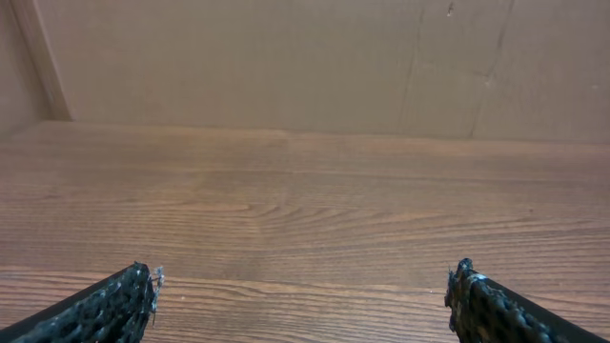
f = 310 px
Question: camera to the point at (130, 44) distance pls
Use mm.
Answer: 554

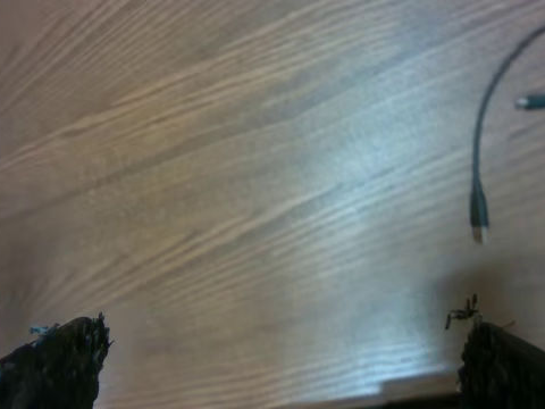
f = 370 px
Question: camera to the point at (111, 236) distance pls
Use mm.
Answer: 427

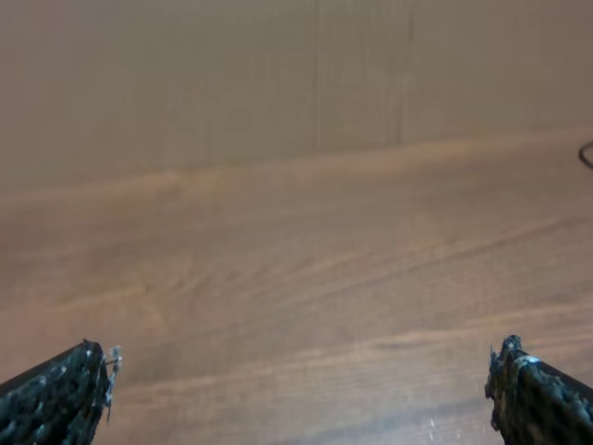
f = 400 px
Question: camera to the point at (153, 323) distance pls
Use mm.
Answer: 394

